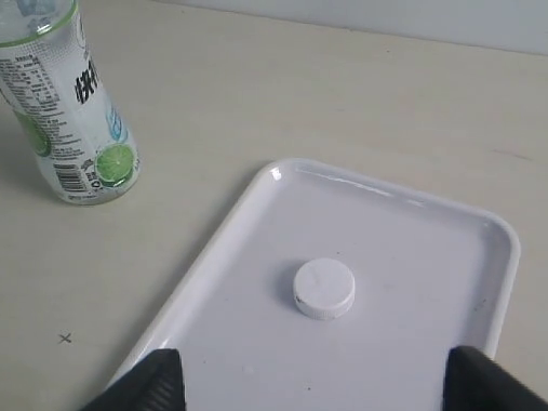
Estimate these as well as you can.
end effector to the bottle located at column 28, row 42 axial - 8.8 inches
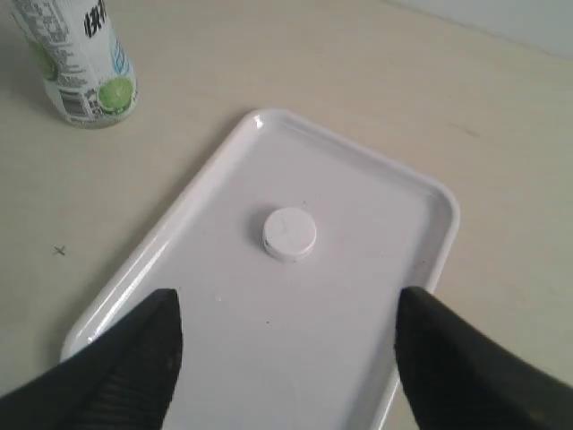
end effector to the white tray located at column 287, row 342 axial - 5.6 inches
